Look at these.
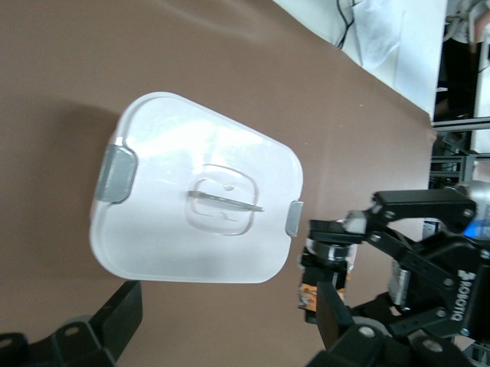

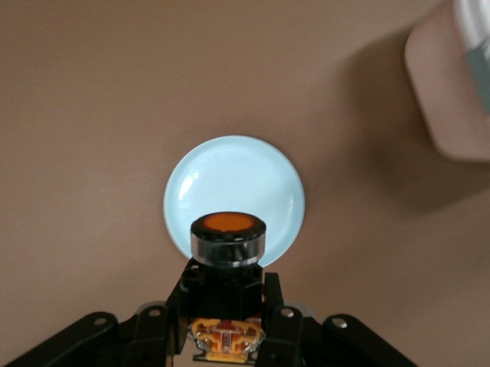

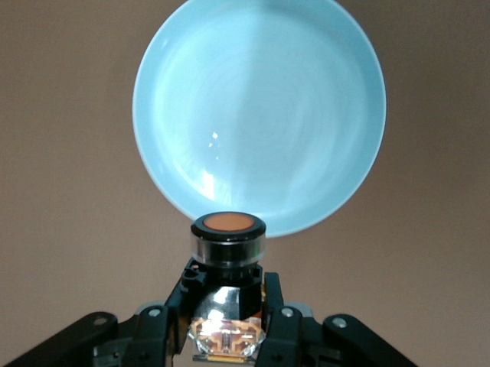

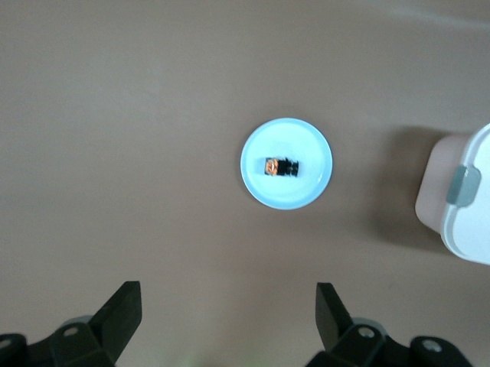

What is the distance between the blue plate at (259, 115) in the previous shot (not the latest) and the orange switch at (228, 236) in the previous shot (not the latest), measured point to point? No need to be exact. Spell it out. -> thirteen centimetres
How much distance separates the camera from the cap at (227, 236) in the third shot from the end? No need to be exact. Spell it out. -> twelve centimetres
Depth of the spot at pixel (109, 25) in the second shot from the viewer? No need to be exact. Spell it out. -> thirty-nine centimetres
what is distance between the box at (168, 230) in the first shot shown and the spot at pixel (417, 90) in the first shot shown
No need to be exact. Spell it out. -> one hundred twenty centimetres
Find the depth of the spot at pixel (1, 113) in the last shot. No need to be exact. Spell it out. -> sixty-one centimetres
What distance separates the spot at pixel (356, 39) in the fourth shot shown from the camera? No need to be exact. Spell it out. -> fifty-eight centimetres
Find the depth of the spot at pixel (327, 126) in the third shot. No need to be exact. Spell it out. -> twenty-three centimetres
